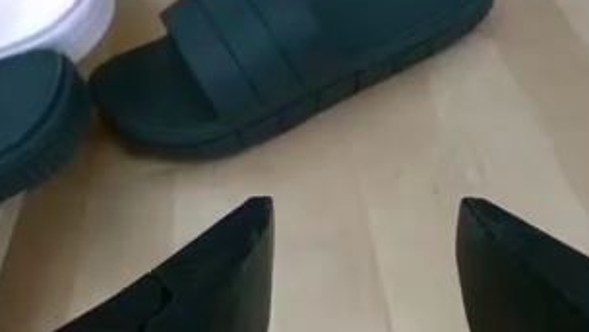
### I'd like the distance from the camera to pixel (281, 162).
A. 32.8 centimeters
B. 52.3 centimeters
A. 32.8 centimeters

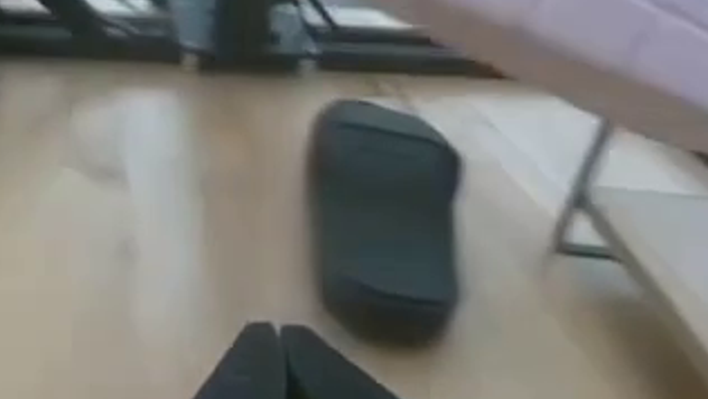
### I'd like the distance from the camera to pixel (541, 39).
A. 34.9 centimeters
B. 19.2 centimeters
B. 19.2 centimeters

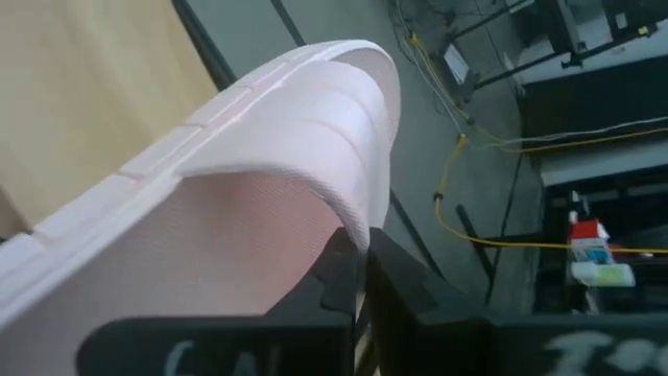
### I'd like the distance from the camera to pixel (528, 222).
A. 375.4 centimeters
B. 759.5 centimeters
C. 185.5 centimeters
A. 375.4 centimeters

